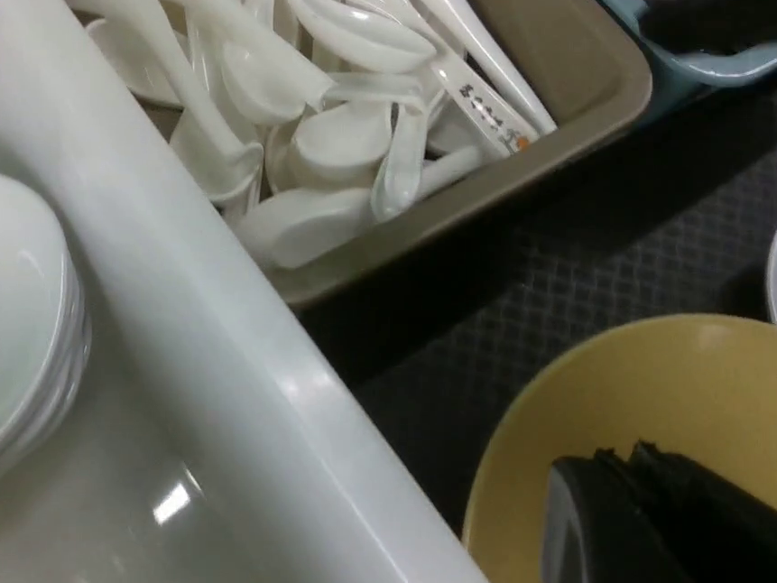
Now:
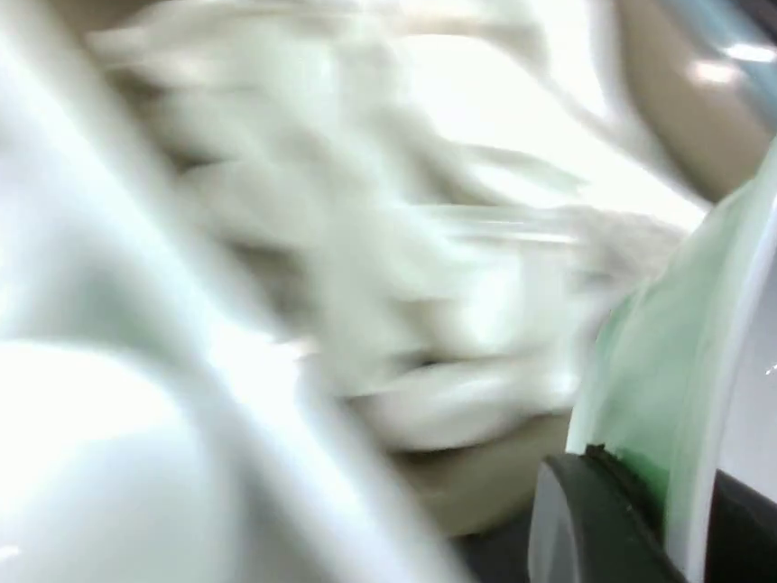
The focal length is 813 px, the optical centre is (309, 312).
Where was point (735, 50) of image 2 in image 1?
out of view
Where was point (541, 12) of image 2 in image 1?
out of view
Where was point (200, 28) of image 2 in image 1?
out of view
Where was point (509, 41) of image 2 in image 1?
out of view
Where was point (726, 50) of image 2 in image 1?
out of view
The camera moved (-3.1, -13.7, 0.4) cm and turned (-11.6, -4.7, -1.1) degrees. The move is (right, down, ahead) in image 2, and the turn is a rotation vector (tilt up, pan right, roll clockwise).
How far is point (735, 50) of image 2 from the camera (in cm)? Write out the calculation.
Match in image 1: out of view, so can't triangulate
Estimated depth ≈ 35.3 cm
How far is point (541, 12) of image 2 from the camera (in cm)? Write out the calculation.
Match in image 1: out of view, so can't triangulate
Estimated depth ≈ 36.1 cm
